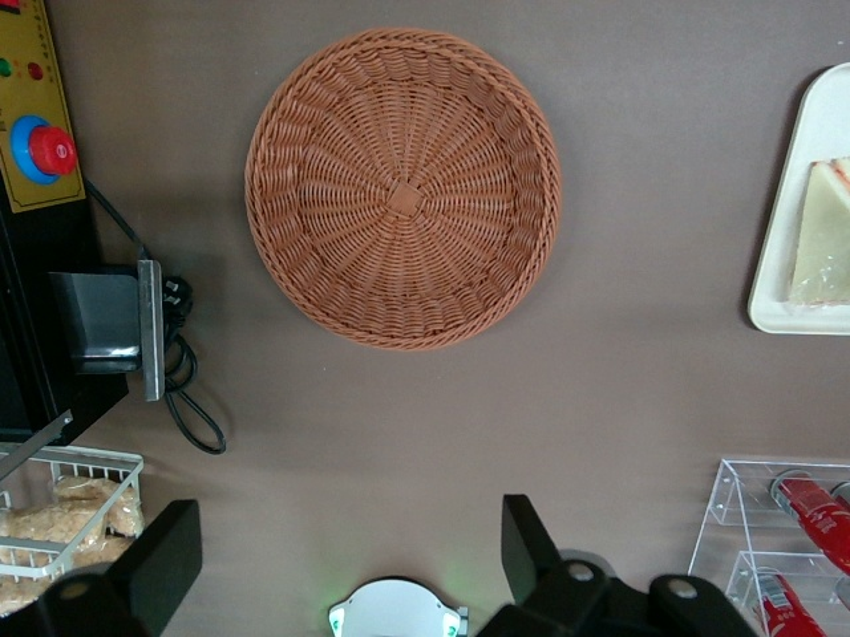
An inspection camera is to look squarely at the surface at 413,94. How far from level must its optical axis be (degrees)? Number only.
83
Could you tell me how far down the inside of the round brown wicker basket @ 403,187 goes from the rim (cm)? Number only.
5
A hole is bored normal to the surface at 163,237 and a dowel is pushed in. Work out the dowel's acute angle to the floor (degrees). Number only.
90
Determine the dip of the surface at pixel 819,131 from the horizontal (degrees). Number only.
0
